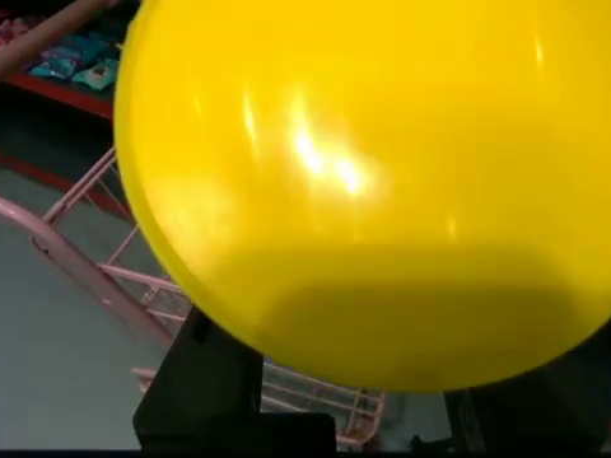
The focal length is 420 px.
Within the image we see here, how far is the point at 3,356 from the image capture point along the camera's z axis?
124.0 centimetres

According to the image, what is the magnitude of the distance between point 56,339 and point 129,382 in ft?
0.934

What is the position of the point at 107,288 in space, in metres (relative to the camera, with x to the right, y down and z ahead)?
(-0.227, 0.068, 0.479)

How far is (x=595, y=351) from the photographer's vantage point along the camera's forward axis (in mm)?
1067

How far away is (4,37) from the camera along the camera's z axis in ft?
4.111

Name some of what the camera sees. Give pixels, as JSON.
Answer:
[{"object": "yellow lid", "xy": [396, 178]}]

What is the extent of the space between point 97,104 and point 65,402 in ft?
2.704

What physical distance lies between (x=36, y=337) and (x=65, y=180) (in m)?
0.685

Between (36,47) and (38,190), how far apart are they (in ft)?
4.620

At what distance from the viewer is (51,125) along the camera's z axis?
6.091 feet

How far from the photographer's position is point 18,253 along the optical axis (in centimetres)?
141.8

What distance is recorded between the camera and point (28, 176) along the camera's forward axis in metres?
1.755

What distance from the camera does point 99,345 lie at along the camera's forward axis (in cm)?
124.7

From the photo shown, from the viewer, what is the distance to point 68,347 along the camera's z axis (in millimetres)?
1247

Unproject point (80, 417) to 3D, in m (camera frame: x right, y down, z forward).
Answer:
(-0.619, 0.521, 1.142)
